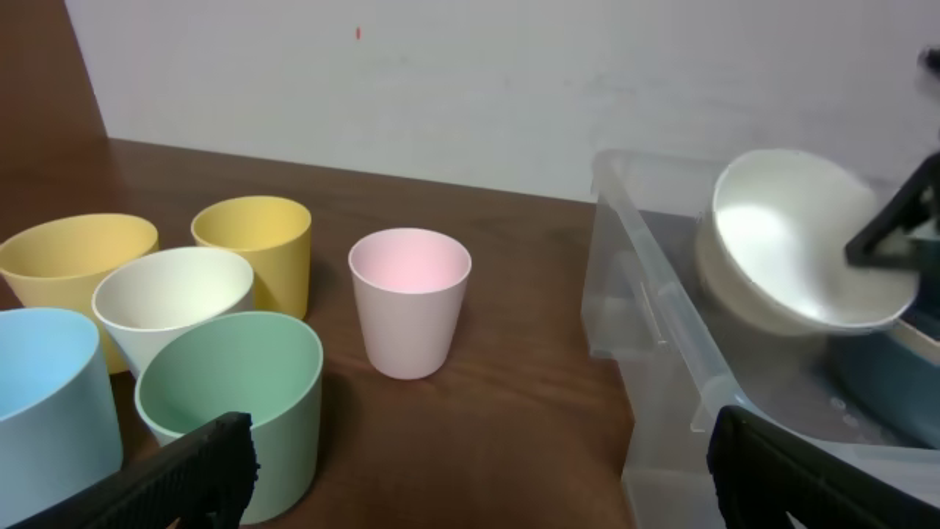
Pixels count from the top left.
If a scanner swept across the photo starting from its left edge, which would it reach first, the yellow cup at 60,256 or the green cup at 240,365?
the yellow cup

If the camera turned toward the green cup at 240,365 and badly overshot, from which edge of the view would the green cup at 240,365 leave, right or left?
right

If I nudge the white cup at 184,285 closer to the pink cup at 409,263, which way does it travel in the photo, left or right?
right

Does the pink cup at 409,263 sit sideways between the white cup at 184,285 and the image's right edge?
yes

